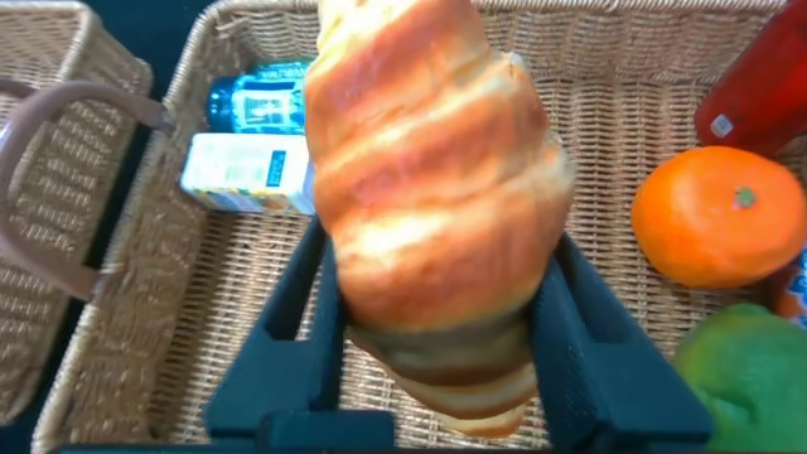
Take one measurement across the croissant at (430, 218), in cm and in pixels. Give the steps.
True size ≈ 5.6 cm
Endpoints: (320, 218), (565, 218)
Apparent size = 565 - 320 = 245 px
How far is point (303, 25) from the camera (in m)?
0.284
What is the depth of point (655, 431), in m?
0.065
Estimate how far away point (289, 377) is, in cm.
7.4
